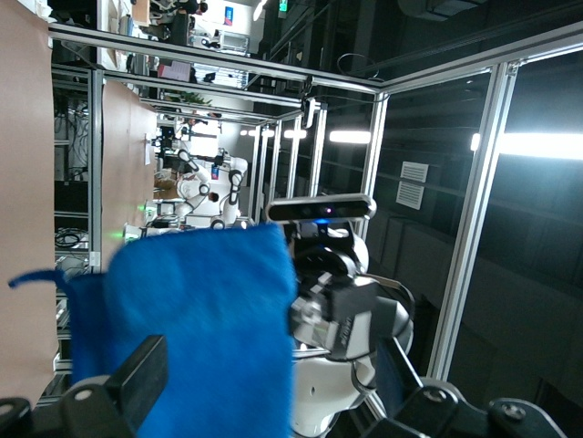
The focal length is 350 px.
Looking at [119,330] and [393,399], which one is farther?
[119,330]

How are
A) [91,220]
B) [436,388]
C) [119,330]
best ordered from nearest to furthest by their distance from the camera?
1. [436,388]
2. [119,330]
3. [91,220]

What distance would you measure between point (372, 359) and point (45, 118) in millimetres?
1221

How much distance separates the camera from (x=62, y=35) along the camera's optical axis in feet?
3.544

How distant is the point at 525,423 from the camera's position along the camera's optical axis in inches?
3.60

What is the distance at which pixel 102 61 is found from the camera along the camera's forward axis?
1.667 m

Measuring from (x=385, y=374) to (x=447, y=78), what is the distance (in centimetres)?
104.1

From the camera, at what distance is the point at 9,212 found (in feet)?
3.025

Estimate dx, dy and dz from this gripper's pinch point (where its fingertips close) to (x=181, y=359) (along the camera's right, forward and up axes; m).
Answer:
(-0.050, 0.025, -0.011)

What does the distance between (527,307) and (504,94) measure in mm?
2108

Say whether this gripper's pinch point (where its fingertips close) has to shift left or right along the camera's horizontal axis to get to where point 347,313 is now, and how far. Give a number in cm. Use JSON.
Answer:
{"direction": "right", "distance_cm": 4.9}

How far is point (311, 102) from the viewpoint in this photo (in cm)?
132.2

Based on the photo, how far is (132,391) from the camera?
4.71 inches

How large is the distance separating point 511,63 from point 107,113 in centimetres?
178.1

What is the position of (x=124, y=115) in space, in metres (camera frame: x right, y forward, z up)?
(-1.065, 2.197, 0.672)

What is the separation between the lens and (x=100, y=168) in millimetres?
1730

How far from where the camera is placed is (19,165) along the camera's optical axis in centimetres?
96.2

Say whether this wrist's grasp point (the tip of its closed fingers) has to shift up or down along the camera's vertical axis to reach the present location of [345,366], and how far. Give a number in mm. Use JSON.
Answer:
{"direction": "down", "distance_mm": 136}

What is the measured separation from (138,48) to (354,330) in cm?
121.3

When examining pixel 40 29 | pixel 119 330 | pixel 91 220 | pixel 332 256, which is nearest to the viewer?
pixel 119 330

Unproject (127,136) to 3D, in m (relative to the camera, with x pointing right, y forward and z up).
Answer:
(-1.104, 2.330, 0.573)

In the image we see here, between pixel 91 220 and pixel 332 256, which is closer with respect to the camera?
pixel 332 256

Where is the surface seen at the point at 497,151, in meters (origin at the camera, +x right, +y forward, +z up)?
(0.498, 0.857, 0.176)

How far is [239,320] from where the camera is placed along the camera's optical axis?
0.670 ft

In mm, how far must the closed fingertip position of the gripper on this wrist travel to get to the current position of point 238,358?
46

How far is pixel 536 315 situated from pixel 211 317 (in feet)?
9.034
